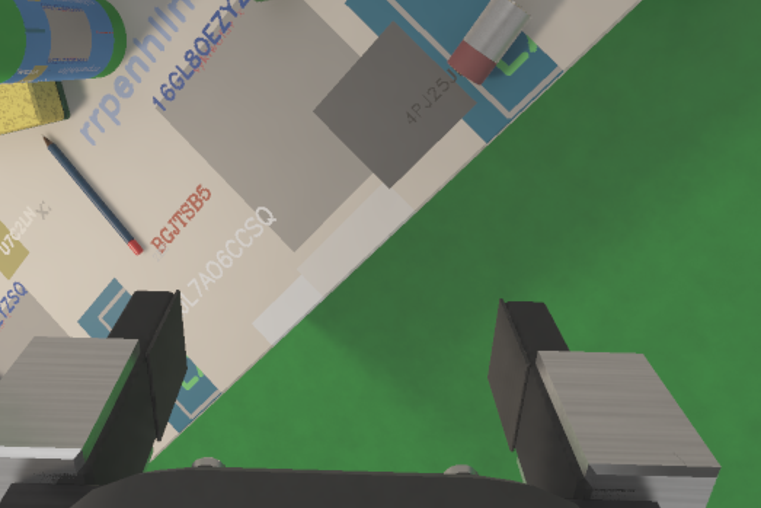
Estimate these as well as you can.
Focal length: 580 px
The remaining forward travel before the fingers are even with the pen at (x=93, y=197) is 0.326 m.
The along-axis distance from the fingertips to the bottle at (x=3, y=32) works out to 0.239 m.
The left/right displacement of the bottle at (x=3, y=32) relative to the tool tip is 0.202 m to the left.
